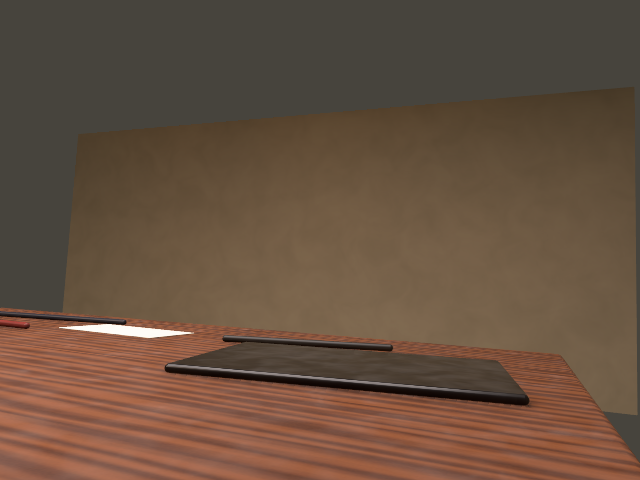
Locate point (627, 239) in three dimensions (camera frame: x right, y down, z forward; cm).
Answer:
(253.5, -0.4, 417.3)

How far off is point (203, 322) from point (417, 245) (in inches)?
97.52

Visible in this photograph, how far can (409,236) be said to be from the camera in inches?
189.91

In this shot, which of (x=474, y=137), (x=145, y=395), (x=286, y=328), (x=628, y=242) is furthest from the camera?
(x=286, y=328)

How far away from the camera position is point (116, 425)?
39.4cm

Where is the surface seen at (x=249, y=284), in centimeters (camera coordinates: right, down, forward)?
(-75.1, 47.4, 538.9)

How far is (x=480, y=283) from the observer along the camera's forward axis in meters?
4.55

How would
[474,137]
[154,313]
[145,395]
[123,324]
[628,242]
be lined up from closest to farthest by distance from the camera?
[145,395]
[123,324]
[628,242]
[474,137]
[154,313]

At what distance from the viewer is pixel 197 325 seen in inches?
49.76

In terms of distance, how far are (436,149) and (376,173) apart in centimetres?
61.6

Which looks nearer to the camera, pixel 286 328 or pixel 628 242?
pixel 628 242

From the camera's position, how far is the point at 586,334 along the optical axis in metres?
4.21

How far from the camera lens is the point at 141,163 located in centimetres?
607.0

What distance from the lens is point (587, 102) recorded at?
14.373ft

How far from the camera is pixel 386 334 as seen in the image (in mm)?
4812

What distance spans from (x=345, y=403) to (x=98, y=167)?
6.53 metres

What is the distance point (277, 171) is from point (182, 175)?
3.983 ft

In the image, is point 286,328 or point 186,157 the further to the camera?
point 186,157

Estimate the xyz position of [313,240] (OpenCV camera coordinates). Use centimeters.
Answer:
(-6.6, 0.5, 517.4)

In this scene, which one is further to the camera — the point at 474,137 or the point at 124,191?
the point at 124,191

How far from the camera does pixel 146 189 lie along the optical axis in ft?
19.70

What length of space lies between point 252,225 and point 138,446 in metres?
5.14

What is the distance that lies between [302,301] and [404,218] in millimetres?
1326
